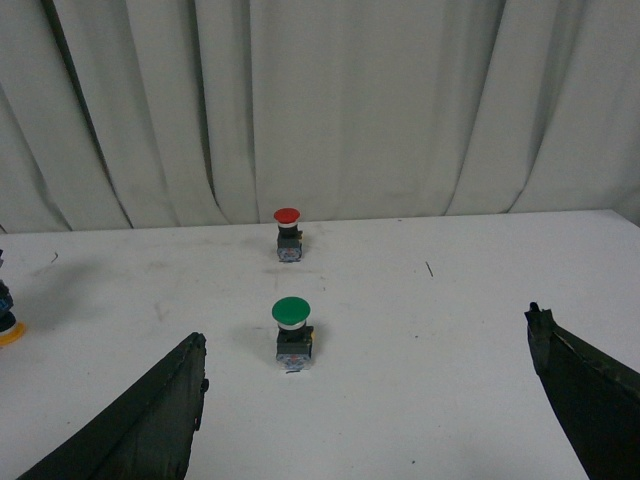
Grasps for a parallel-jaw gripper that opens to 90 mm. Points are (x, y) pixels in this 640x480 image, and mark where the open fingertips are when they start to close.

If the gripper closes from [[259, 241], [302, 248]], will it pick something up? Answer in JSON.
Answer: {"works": false, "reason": "misses"}

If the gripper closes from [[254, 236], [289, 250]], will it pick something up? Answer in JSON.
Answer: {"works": false, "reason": "misses"}

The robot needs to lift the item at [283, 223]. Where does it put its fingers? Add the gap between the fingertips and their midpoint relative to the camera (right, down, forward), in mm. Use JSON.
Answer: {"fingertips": [[268, 233], [306, 230]], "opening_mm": 57, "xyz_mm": [-49, -19, 596]}

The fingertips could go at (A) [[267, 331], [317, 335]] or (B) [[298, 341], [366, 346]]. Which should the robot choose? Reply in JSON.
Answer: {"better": "A", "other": "finger_hits_object"}

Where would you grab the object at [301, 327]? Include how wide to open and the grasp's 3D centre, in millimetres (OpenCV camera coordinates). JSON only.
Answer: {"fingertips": [[265, 330], [320, 330]], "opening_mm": 57, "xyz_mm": [-28, 88, 409]}

